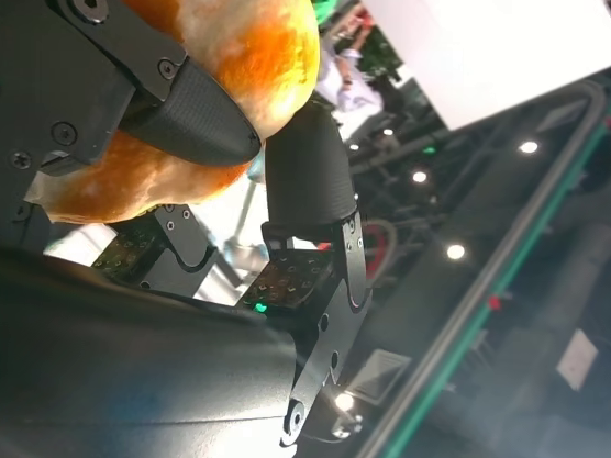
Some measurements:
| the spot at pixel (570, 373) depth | 261.9 cm |
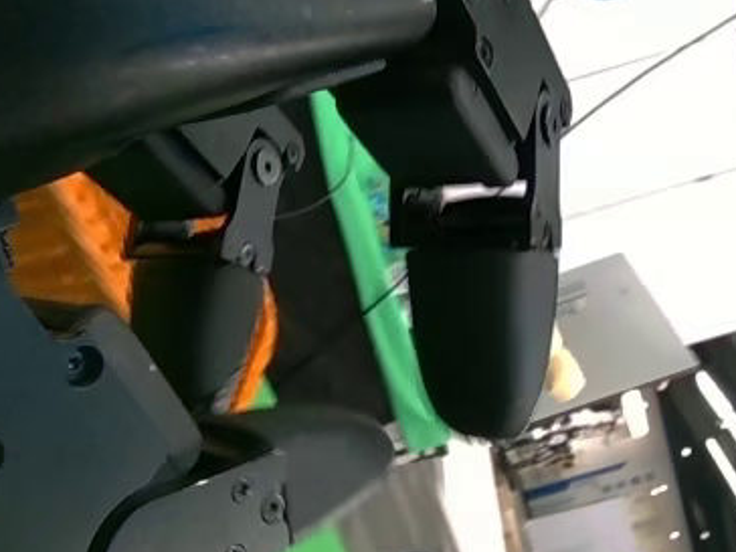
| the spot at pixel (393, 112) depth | 11.1 cm |
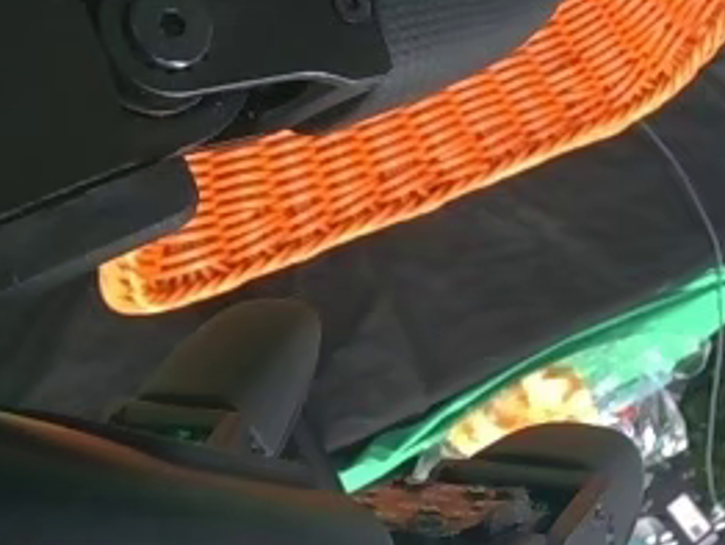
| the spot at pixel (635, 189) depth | 110.5 cm |
